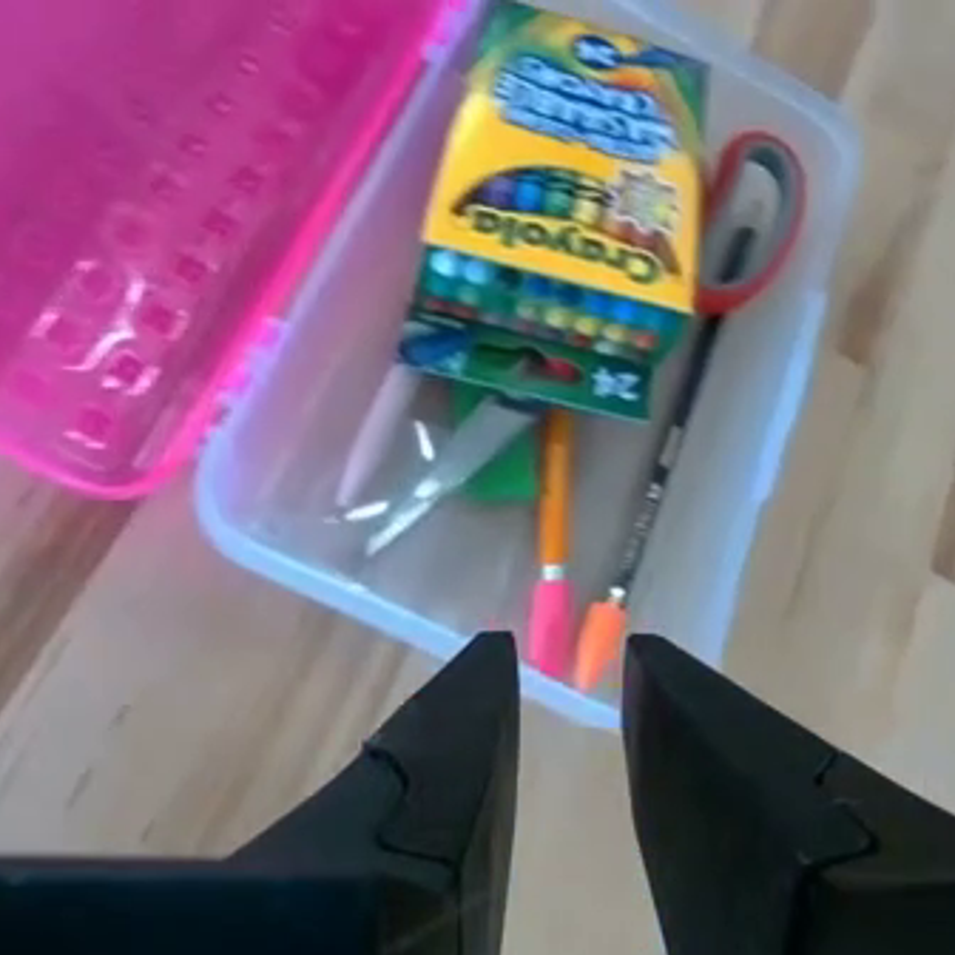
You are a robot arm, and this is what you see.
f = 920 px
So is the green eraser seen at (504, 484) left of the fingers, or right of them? Left
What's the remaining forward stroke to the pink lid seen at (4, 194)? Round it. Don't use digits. Sixteen centimetres
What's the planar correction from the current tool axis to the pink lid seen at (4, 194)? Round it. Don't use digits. Left fourteen centimetres, then up five centimetres
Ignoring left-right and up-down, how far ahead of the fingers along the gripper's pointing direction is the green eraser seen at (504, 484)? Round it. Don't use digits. Fifteen centimetres
